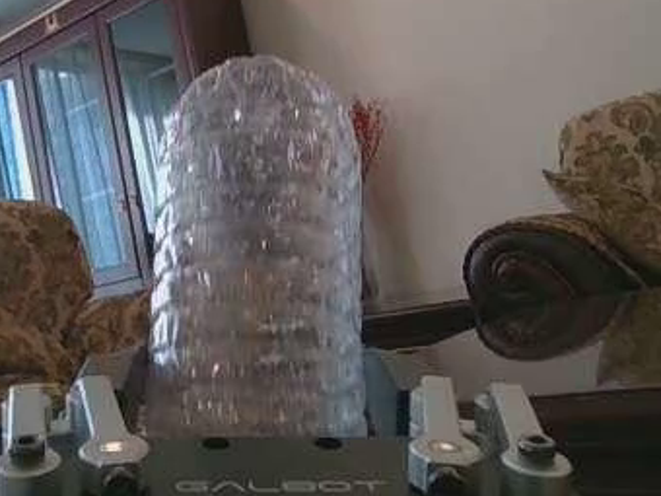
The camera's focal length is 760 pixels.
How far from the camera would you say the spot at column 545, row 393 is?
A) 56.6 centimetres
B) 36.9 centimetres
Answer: A)
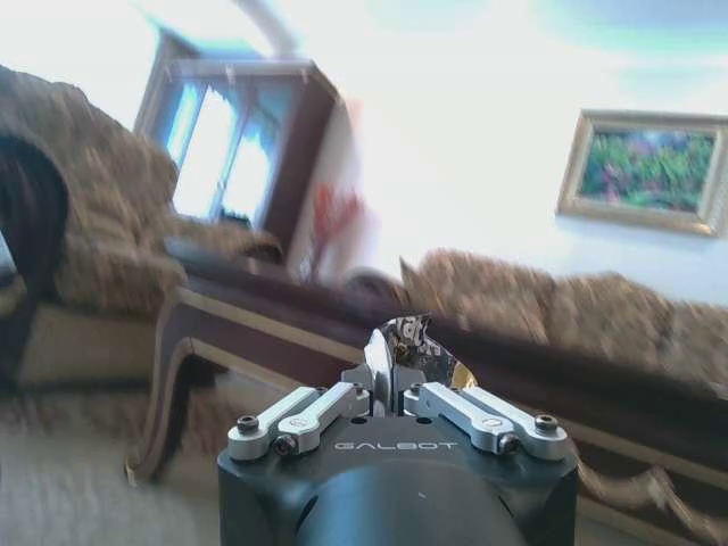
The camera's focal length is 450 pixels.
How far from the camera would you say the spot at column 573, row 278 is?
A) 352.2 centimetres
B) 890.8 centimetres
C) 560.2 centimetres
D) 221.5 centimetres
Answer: D)
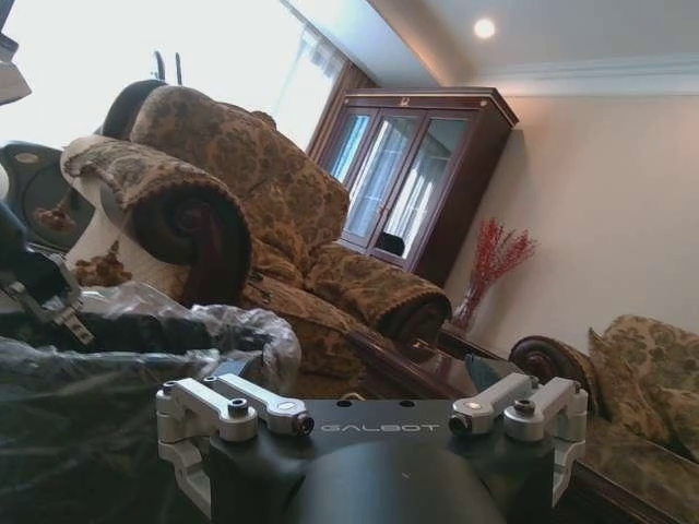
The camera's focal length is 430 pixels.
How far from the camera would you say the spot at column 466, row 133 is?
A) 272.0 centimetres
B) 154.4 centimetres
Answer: A)
